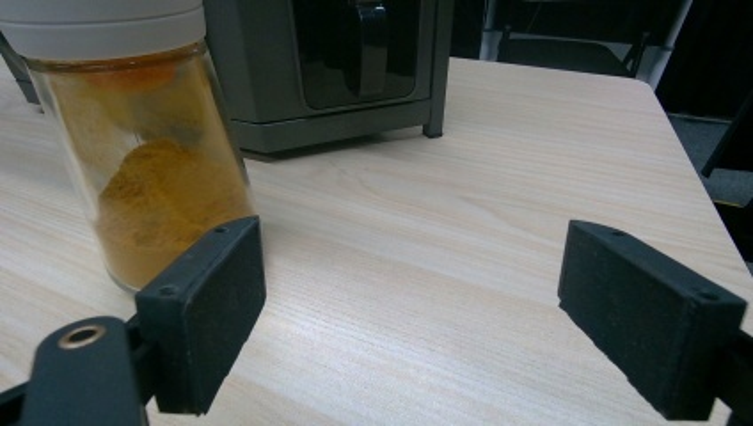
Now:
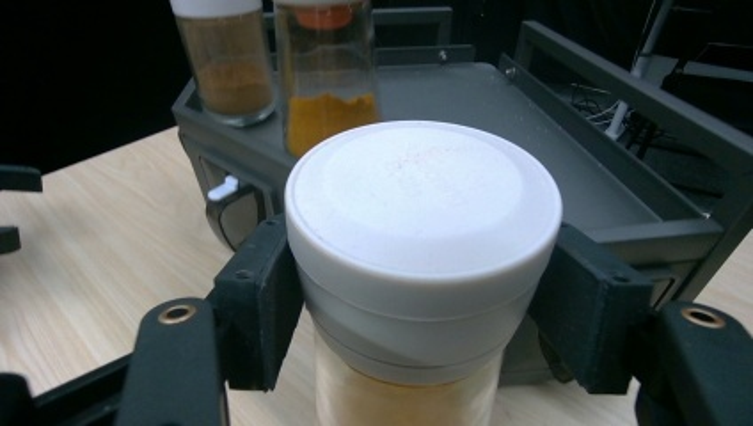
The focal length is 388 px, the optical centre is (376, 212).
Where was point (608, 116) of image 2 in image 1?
hidden
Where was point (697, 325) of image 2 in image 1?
on the gripper
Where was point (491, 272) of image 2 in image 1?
out of view
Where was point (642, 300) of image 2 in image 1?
on the gripper
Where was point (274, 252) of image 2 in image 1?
on the gripper
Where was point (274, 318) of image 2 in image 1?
on the gripper
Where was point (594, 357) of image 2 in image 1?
on the gripper
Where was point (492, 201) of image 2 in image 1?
out of view
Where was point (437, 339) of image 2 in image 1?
out of view
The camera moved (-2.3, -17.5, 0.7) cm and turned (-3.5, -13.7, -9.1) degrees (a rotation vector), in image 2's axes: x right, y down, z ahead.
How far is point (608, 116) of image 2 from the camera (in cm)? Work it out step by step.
Match in image 1: hidden, so can't triangulate
Depth ≈ 227.3 cm
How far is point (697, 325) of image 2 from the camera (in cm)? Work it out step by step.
Match in image 1: it moves with the camera, so can't triangulate
Depth ≈ 6.0 cm
